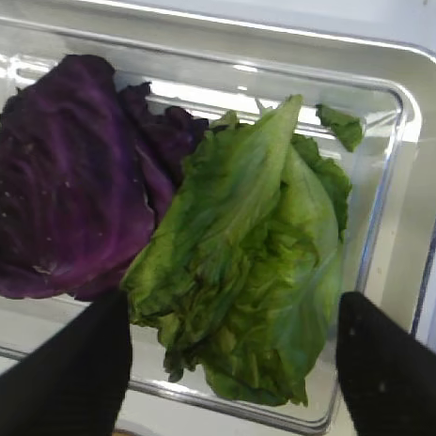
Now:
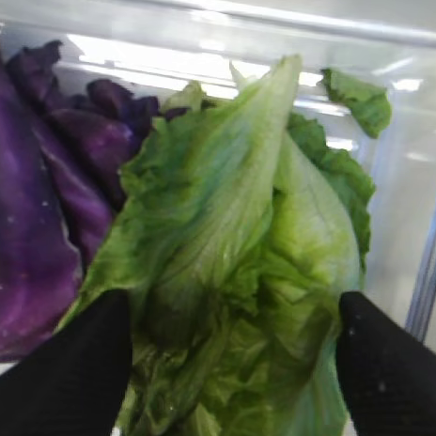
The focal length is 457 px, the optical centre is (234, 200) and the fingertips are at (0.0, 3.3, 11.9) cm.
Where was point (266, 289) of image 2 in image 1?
[274, 241]
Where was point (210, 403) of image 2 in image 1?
[230, 325]
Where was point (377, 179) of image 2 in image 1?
[353, 180]
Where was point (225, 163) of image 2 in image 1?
[249, 163]
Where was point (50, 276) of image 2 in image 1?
[134, 227]
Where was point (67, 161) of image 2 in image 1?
[149, 155]
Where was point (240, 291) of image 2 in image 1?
[257, 242]
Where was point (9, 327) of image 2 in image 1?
[102, 262]
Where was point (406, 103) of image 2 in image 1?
[372, 129]
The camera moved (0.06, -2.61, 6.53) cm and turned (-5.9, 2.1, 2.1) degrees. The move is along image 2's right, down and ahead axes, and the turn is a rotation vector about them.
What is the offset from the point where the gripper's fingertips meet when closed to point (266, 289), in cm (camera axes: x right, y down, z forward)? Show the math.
In image 1: (274, 241)
Lens distortion: small
Without the rotation = (274, 241) rotated by (5.9, -2.1, -2.1) degrees = (258, 193)
Parallax in y = 193 - 289 = -96 px
Pixels from centre = 193 - 200 = -7 px
Depth = (focal length * move down - pixels from centre * move ahead) / parallax = (457 * (-2.61) - (-7) * 6.53) / (-96) = (-1192.77 - (-45.71)) / (-96) = -1147.06 / (-96) = 11.9 cm
Right of the camera = (x - centre x) * depth / focal length = (266 - 234) * 11.9 / 457 = 0.8 cm
Down from the camera = (y - centre y) * depth / focal length = (289 - 200) * 11.9 / 457 = 2.3 cm
Offset = (right, down, depth) - fingertips = (0.8, 2.3, 11.9) - (0.0, 3.3, 11.9) = (0.8, -1.0, 0.0) cm
If I closed now, would that point be between the fingertips? yes
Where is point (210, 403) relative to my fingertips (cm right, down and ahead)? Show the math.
In image 1: (230, 325)
Lens distortion: small
Without the rotation = (230, 325) rotated by (5.9, -2.1, -2.1) degrees = (217, 276)
Parallax in y = 276 - 403 = -127 px
Pixels from centre = 276 - 200 = 76 px
Depth = (focal length * move down - pixels from centre * move ahead) / parallax = (457 * (-2.61) - 76 * 6.53) / (-127) = (-1192.77 - 496.28) / (-127) = -1689.05 / (-127) = 13.3 cm
Right of the camera = (x - centre x) * depth / focal length = (210 - 234) * 13.3 / 457 = -0.7 cm
Down from the camera = (y - centre y) * depth / focal length = (403 - 200) * 13.3 / 457 = 5.9 cm
Offset = (right, down, depth) - fingertips = (-0.7, 5.9, 13.3) - (0.0, 3.3, 11.9) = (-0.7, 2.6, 1.4) cm
If I closed now, would that point be between the fingertips? no
